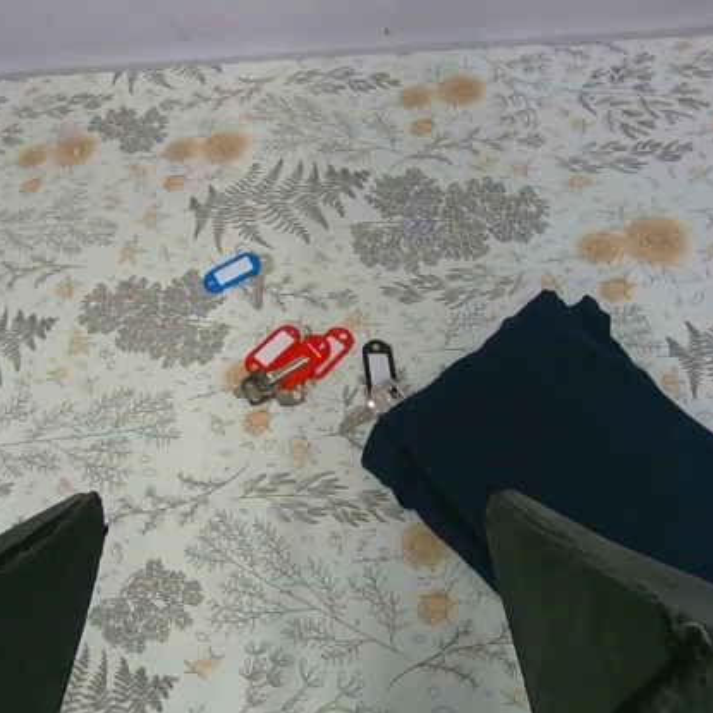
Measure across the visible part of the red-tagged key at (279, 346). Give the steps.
Real span ≈ 4.4 cm
Endpoints: (254, 370), (297, 330)
Apparent span = √((297 - 254)² + (370 - 330)²) = 59 px
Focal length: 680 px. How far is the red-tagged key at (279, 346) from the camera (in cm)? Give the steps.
Depth = focal length · real span / apparent span = 680 · 4.4 / 59 = 50.7 cm
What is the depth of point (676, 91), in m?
0.557
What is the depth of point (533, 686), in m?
0.122
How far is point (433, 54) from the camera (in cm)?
61.6
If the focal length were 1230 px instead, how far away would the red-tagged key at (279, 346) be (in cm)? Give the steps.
Depth = focal length · real span / apparent span = 1230 · 4.4 / 59 = 91.7 cm
